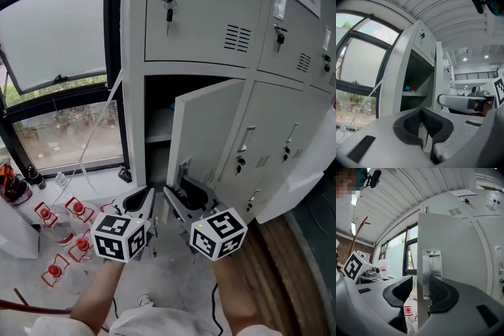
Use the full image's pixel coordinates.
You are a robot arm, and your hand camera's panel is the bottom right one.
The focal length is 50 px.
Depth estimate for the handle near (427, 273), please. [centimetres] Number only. 10.4
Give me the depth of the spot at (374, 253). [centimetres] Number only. 280.4
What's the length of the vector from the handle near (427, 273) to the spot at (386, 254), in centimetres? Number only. 272.1
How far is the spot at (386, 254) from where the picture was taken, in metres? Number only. 2.230
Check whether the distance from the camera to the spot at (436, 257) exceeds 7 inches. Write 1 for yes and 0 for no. 0
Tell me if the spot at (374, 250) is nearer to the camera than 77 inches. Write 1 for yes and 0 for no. 0
